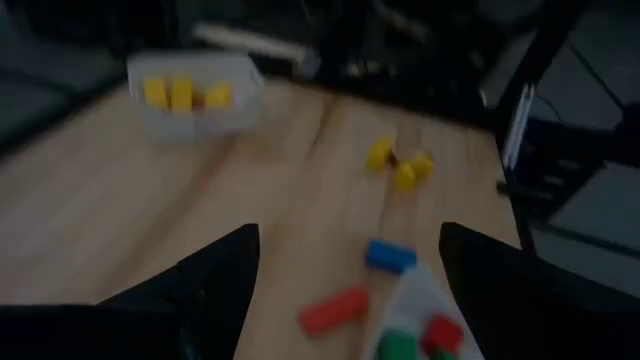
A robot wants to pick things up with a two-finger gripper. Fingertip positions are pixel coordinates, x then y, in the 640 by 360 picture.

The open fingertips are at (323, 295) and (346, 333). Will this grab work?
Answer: Yes

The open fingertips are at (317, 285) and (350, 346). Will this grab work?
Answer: Yes

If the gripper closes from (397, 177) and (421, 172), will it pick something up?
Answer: No

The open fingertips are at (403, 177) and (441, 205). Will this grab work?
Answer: No

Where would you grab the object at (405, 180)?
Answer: [[391, 163], [433, 188]]

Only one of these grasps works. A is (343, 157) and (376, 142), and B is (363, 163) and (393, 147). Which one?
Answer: B

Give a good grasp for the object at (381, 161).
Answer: [[368, 148], [392, 164]]

